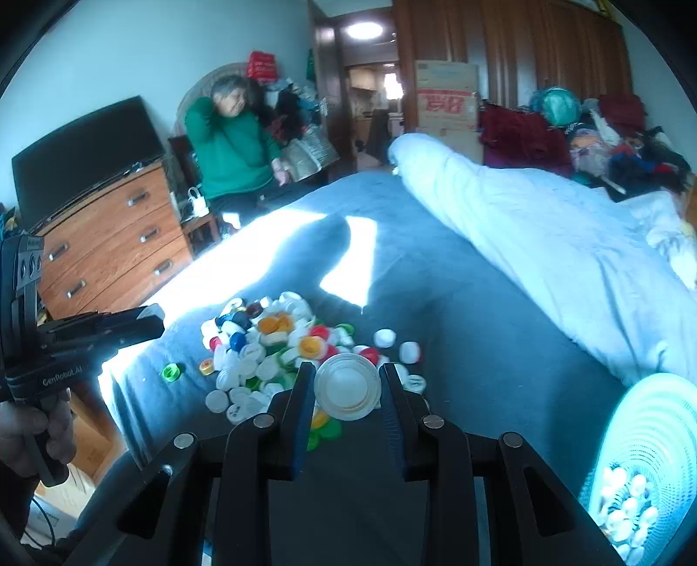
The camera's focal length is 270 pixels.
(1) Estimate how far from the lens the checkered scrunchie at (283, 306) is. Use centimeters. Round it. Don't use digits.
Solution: not in this picture
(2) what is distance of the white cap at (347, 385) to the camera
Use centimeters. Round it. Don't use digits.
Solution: ten centimetres
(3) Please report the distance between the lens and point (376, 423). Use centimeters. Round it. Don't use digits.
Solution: thirty centimetres
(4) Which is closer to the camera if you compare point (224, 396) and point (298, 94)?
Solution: point (224, 396)
